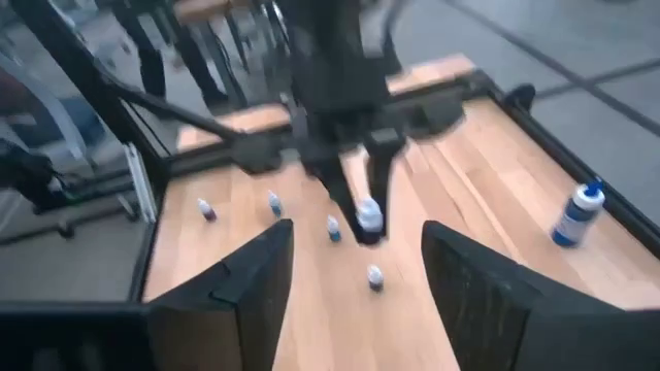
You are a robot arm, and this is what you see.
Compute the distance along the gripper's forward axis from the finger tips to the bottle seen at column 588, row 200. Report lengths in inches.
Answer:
10.6
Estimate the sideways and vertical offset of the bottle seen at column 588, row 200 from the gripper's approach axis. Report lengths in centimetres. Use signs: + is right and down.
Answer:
+29.8, +10.0
